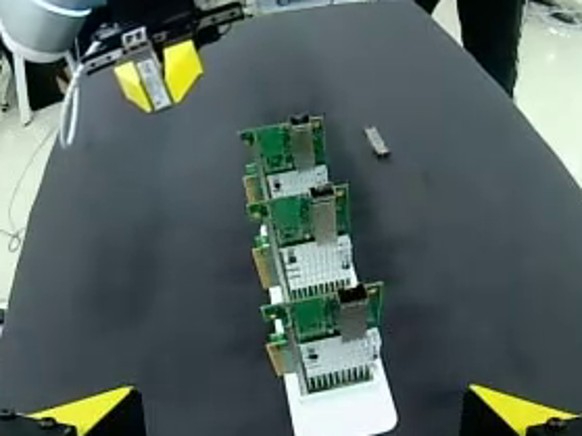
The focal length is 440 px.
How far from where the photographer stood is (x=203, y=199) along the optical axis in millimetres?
495

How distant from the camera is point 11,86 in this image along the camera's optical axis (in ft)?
8.475

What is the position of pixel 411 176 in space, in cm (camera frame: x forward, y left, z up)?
(47.5, -13.3, 4.7)

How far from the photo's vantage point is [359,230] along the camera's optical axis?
1.427 feet

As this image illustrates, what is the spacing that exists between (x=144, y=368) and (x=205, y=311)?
77 millimetres

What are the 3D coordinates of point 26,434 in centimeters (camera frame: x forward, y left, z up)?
(6.5, 5.1, -4.0)

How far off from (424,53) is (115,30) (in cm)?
50.2

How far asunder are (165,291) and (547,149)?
471mm

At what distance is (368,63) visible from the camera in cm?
64.1

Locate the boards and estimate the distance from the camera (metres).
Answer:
[305, 253], 0.305 metres

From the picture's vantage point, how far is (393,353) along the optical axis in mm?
346

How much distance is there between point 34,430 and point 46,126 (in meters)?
2.521

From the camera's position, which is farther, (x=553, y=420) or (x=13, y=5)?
(x=13, y=5)

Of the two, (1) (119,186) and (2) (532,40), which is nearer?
(1) (119,186)

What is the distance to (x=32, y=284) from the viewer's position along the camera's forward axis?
44.5cm

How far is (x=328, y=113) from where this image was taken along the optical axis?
0.570 meters

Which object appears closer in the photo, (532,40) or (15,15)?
(15,15)

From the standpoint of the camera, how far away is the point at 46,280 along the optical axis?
17.62 inches
